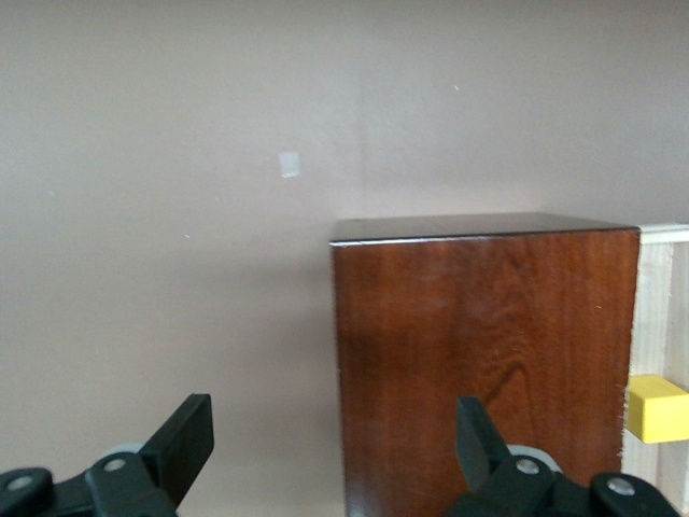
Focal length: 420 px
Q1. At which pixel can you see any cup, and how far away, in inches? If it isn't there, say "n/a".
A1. n/a

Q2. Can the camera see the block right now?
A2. yes

